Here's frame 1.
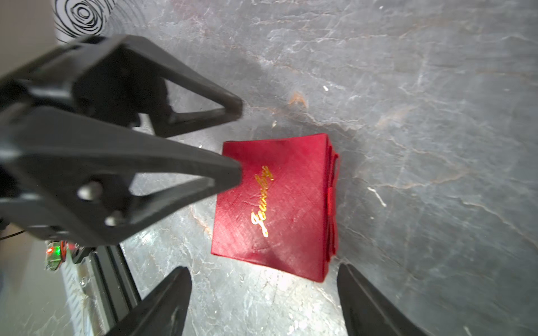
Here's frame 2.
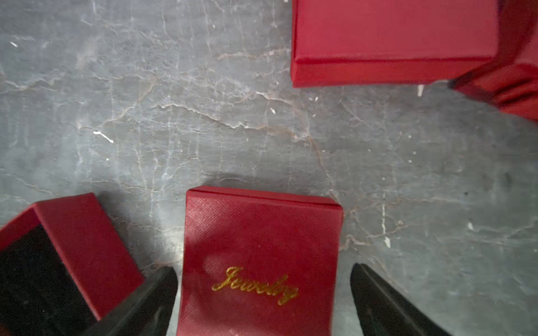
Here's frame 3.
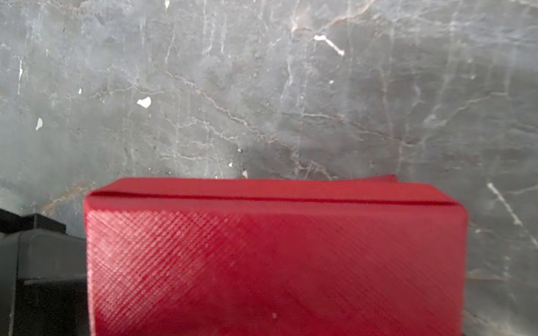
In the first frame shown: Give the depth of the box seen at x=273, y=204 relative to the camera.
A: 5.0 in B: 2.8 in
A
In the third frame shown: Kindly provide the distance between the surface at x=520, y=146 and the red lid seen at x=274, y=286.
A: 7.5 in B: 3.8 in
B
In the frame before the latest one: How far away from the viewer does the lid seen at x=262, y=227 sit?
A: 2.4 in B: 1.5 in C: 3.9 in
C
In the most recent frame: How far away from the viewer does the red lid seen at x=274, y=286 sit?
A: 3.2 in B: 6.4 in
A
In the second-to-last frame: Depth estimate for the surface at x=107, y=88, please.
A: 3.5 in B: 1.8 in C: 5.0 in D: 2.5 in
C
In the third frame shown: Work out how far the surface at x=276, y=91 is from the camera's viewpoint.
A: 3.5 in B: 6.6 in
B
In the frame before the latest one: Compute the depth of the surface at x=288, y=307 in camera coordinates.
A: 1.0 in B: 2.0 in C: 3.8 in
C
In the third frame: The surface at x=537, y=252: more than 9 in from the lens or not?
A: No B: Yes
A
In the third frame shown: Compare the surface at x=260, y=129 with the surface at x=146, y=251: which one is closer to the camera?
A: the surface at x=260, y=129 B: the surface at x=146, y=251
B
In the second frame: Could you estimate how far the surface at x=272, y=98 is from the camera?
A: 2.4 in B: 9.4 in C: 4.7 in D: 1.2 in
C
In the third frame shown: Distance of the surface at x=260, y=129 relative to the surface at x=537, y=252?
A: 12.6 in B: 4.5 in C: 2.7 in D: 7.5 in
B
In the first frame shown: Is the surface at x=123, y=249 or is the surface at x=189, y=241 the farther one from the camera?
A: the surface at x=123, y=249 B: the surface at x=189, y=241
A
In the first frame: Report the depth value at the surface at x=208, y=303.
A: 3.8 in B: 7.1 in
B
